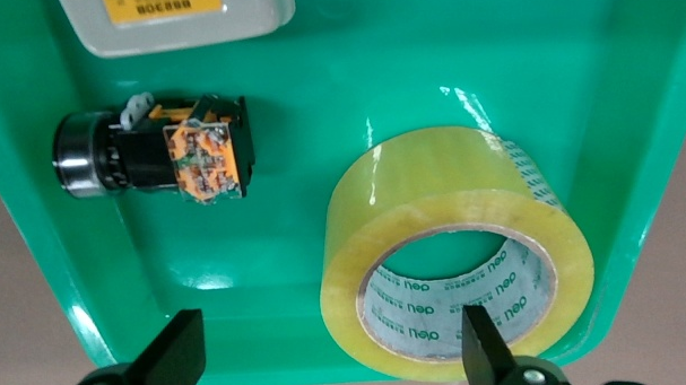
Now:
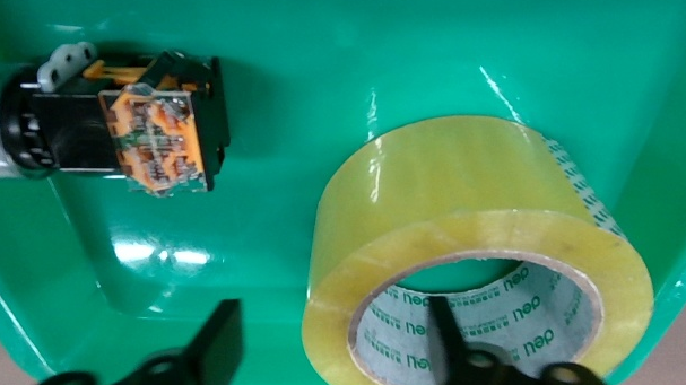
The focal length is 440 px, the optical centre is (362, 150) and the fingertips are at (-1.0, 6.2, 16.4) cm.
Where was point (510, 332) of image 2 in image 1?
[493, 304]
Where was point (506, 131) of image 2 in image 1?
[468, 135]
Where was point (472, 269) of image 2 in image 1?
[460, 256]
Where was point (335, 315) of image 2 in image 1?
[345, 287]
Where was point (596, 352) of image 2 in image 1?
[557, 307]
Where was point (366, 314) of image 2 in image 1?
[371, 291]
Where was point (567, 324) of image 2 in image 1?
[535, 289]
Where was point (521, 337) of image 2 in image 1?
[502, 306]
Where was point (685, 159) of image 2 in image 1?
[613, 149]
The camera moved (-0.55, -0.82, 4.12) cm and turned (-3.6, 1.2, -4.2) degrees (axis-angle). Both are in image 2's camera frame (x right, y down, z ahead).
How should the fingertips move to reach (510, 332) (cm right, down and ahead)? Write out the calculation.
Match in image 1: (493, 304)
Lens distortion: small
Corrected for the turn = (493, 304) rotated by (3.6, -1.2, 4.2) degrees = (470, 281)
Disparity in y = 281 - 332 = -51 px
Pixels from centre = 281 - 150 = 131 px
Depth = (focal length * move down - pixels from centre * move ahead) / disparity = (440 * (-0.82) - 131 * 4.12) / (-51) = (-360.8 - 539.72) / (-51) = -900.52 / (-51) = 17.7 cm
Right of the camera = (x - centre x) * depth / focal length = (510 - 362) * 17.7 / 440 = 6.0 cm
Down from the camera = (y - centre y) * depth / focal length = (332 - 150) * 17.7 / 440 = 7.3 cm
From the fingertips = (right, down, depth) - fingertips = (6.0, 7.3, 17.7) - (-1.0, 6.2, 16.4) = (7.0, 1.1, 1.3) cm
Is that point where the fingertips would close? no
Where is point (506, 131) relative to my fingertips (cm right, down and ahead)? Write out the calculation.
Match in image 1: (468, 135)
Lens distortion: small
Corrected for the turn = (468, 135) rotated by (3.6, -1.2, 4.2) degrees = (460, 115)
Disparity in x = 460 - 506 = -46 px
Pixels from centre = 460 - 362 = 98 px
Depth = (focal length * move right - pixels from centre * move ahead) / disparity = (440 * (-0.55) - 98 * 4.12) / (-46) = (-242 - 403.76) / (-46) = -645.76 / (-46) = 14.0 cm
Right of the camera = (x - centre x) * depth / focal length = (506 - 362) * 14.0 / 440 = 4.6 cm
Down from the camera = (y - centre y) * depth / focal length = (131 - 150) * 14.0 / 440 = -0.6 cm
From the fingertips = (right, down, depth) - fingertips = (4.6, -0.6, 14.0) - (-1.0, 6.2, 16.4) = (5.6, -6.8, -2.4) cm
Is that point where the fingertips would close? no
